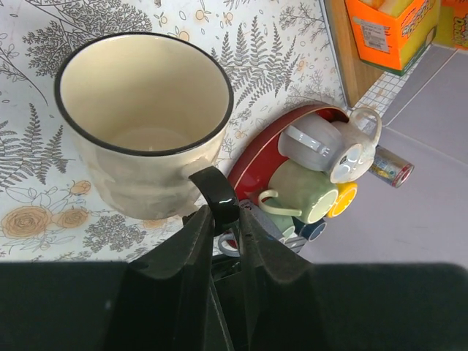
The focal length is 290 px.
The mug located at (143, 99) would end up on which side, right or left, if the picture were turned through 360°?

Left.

Would turning the camera right reduce the error in centring the mug?

No.

